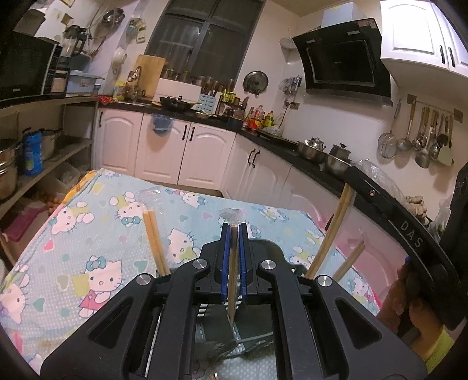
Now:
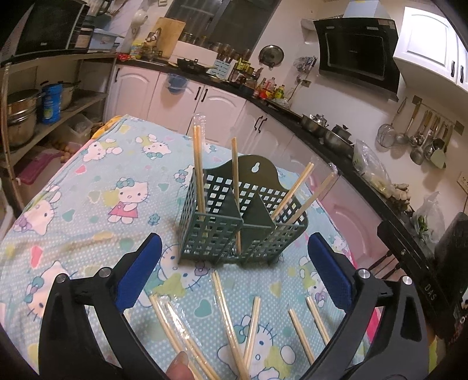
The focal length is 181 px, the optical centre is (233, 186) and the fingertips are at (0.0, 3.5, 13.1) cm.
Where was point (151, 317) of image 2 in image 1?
out of view
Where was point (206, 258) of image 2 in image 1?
[200, 358]
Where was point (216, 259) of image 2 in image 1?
[215, 358]
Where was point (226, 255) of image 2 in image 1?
[224, 354]
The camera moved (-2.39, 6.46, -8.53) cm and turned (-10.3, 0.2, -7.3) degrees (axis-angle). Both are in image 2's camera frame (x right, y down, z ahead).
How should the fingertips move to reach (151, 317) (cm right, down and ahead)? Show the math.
Same point in image 1: out of view, so can't triangulate
Depth ≈ 15.9 cm
Right of the camera ≈ -9.9 cm
Down from the camera ≈ 15.8 cm
Offset = (right, down, depth) - fingertips = (-9.9, 15.8, 15.9) - (0.0, 3.5, 13.1) = (-9.9, 12.3, 2.8) cm
Between the fingers? no
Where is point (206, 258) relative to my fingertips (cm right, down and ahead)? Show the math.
Same point in image 1: (200, 358)
Lens distortion: too large to triangulate
Depth ≈ 25.9 cm
Right of the camera ≈ -4.2 cm
Down from the camera ≈ 11.0 cm
Offset = (right, down, depth) - fingertips = (-4.2, 11.0, 25.9) - (0.0, 3.5, 13.1) = (-4.2, 7.5, 12.8) cm
Between the fingers? no
